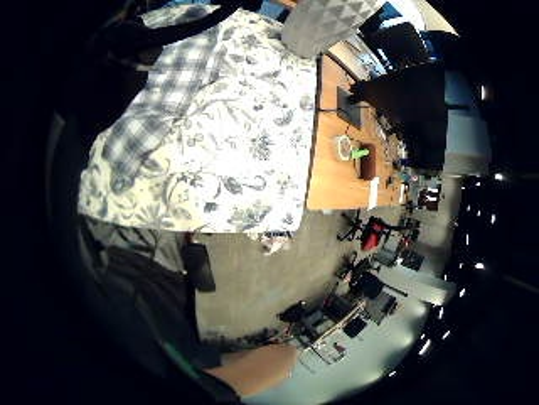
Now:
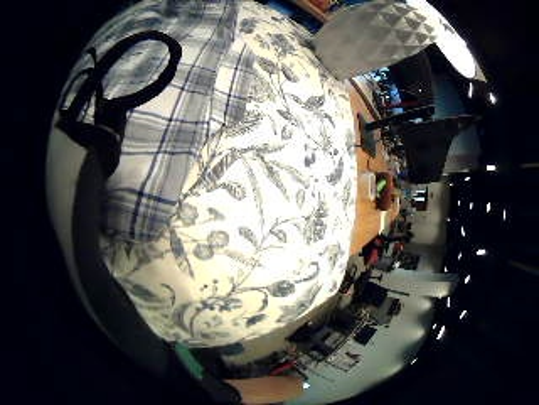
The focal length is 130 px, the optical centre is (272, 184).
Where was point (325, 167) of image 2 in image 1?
[272, 114]
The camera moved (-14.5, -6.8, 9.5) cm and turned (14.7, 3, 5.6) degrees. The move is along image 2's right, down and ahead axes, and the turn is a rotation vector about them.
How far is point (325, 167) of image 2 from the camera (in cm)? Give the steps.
Same point in image 1: (272, 114)
Lens distortion: too large to triangulate
Estimated depth ≈ 25.2 cm
